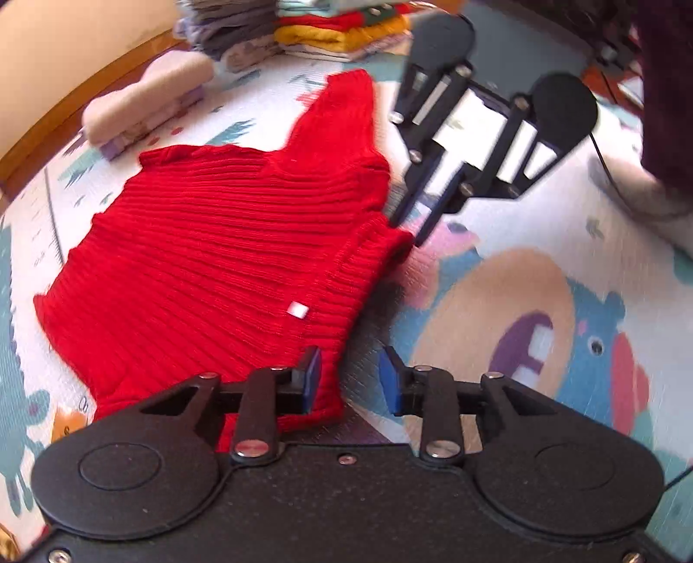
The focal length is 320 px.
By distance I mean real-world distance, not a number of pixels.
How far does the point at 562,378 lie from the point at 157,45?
1805 millimetres

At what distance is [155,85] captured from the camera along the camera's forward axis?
0.382m

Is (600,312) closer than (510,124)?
No

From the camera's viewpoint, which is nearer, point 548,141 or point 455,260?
point 548,141

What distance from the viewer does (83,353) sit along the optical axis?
0.675 ft

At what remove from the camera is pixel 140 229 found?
281mm

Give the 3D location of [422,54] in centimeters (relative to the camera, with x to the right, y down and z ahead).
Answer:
(4.6, -13.9, 16.0)

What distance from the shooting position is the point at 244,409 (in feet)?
0.253

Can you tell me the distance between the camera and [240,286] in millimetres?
226

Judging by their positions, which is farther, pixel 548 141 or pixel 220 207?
pixel 220 207

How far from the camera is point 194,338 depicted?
0.207 meters

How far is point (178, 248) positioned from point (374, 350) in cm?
19.0

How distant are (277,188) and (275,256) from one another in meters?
0.078

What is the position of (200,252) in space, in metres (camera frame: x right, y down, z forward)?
(-0.124, -0.022, 0.251)

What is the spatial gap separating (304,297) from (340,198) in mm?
95

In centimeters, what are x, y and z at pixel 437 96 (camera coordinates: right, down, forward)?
(5.5, -11.2, 17.1)

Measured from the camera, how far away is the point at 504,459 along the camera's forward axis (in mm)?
51

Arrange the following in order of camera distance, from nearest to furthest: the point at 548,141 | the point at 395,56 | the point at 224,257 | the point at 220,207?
the point at 548,141
the point at 224,257
the point at 220,207
the point at 395,56

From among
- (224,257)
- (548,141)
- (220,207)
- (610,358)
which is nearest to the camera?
(548,141)

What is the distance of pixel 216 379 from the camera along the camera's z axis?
94mm

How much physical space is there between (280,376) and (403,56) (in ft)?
1.920

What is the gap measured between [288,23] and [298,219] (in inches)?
19.65

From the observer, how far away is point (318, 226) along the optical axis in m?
0.248
